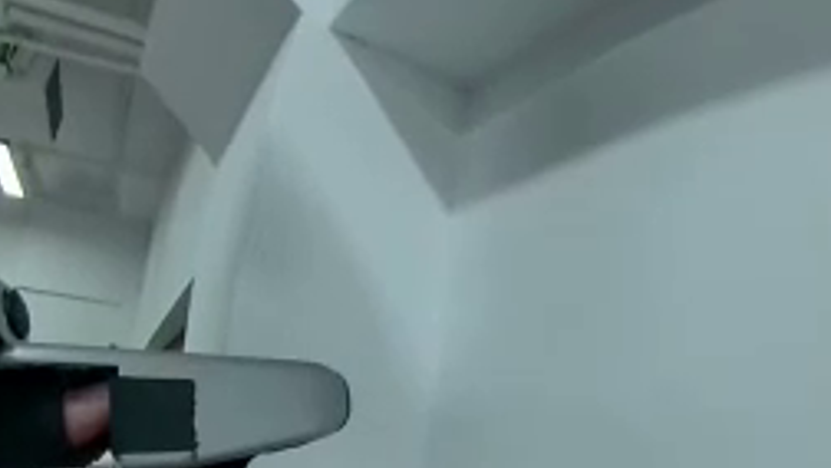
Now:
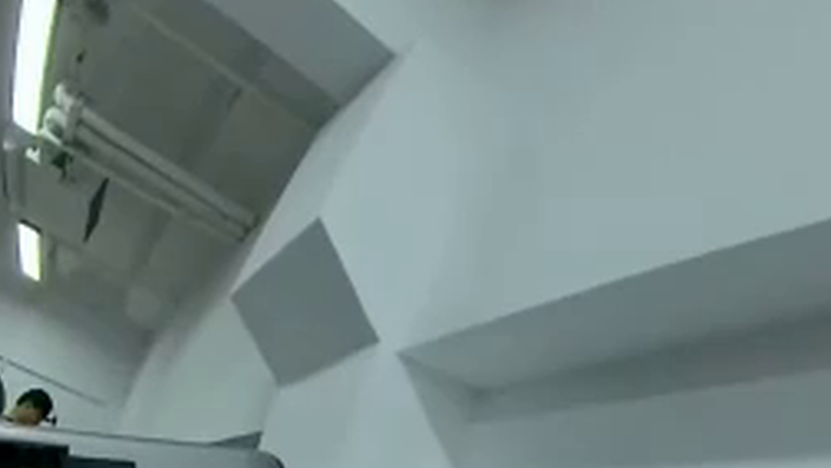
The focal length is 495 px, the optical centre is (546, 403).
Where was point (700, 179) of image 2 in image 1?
out of view
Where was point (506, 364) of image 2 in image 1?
[500, 3]
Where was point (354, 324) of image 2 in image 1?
[270, 6]
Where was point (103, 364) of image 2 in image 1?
[110, 266]
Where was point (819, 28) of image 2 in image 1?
out of view
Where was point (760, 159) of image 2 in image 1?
out of view
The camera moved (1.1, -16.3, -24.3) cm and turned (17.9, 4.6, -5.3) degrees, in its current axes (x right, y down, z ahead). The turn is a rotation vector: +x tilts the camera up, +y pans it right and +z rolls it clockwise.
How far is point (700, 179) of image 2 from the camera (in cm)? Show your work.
Match in image 1: out of view, so can't triangulate
Depth by eye ≈ 45.4 cm
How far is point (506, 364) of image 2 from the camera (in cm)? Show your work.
Match in image 1: (500, 3)
Lens distortion: too large to triangulate
Depth by eye ≈ 67.9 cm
